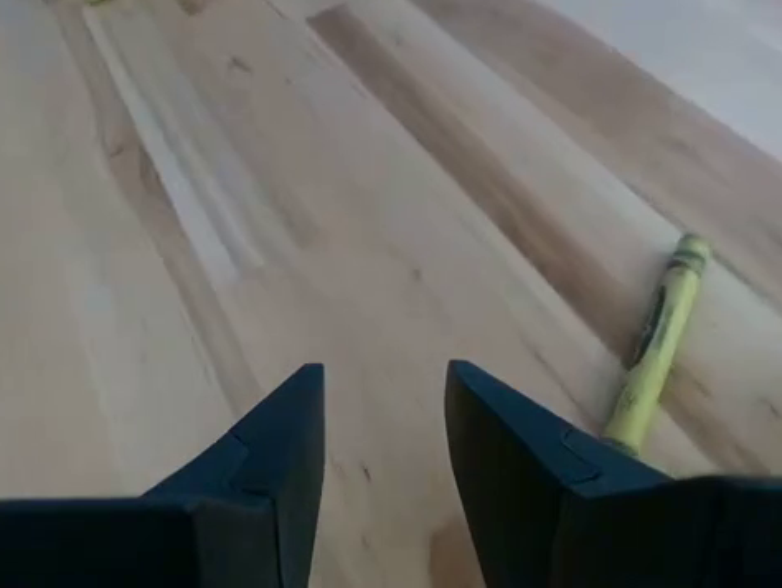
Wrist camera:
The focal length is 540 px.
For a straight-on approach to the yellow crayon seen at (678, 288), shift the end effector 0.085 m right and 0.005 m up.
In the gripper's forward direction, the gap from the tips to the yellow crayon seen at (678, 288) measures 0.042 m.
